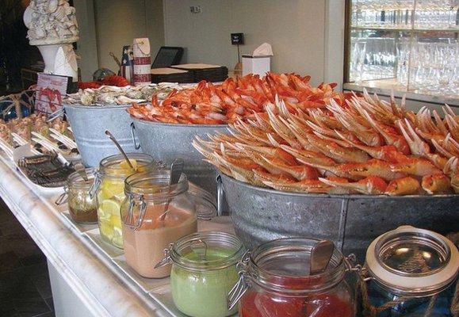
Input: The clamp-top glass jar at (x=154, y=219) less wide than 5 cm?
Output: no
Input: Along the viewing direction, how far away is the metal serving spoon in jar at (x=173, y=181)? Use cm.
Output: 122.1 cm
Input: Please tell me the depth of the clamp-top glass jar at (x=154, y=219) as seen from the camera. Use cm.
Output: 119.2 cm
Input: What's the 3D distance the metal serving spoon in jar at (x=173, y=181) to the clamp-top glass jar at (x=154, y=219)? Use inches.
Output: 2.7 in
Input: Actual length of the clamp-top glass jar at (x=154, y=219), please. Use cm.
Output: 16.5 cm
